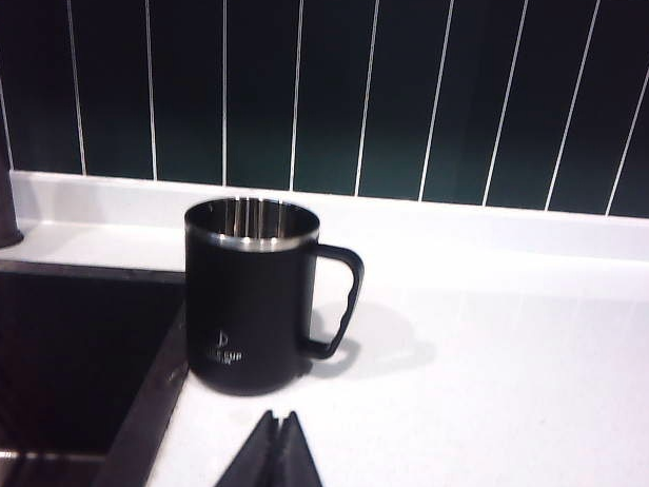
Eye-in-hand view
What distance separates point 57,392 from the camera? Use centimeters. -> That's 46.7 cm.
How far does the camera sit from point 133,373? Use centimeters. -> That's 46.1 cm.
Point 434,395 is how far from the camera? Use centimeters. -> That's 32.7 cm.
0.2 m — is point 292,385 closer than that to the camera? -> No.
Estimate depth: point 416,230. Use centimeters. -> I'd say 57.0 cm.
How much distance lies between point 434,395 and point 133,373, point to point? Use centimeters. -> It's about 29.1 cm.
